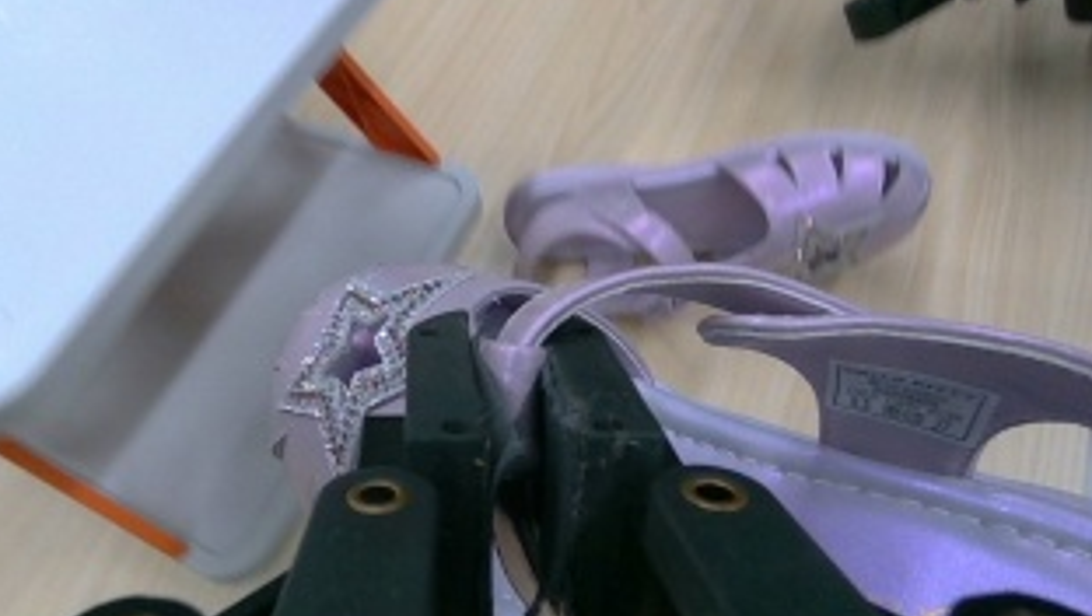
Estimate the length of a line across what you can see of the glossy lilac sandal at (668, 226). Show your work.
Physical size ≈ 16.7 cm
Endpoints: (519, 248), (928, 189)
Size in the image = √((928 − 519)² + (248 − 189)²) = 413 px
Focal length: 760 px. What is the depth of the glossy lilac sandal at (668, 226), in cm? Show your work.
Depth = focal length × physical size ÷ size in the image = 760 × 16.7 ÷ 413 = 30.7 cm
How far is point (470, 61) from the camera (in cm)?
46.8
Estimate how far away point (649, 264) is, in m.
0.315
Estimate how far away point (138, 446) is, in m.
0.359
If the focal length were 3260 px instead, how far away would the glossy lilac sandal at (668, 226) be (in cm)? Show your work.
Depth = focal length × physical size ÷ size in the image = 3260 × 16.7 ÷ 413 = 131.8 cm
